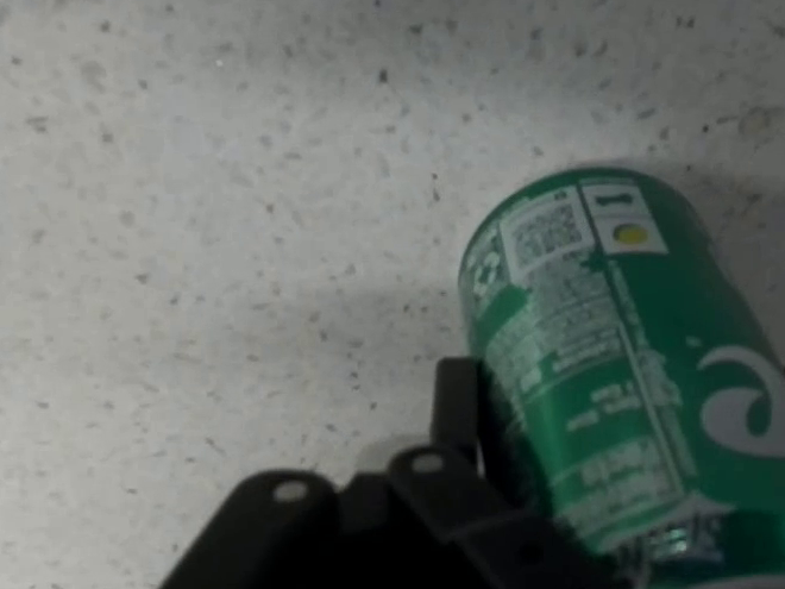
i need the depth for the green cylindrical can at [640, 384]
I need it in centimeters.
13.5 cm
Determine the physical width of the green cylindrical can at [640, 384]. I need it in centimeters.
5.0 cm
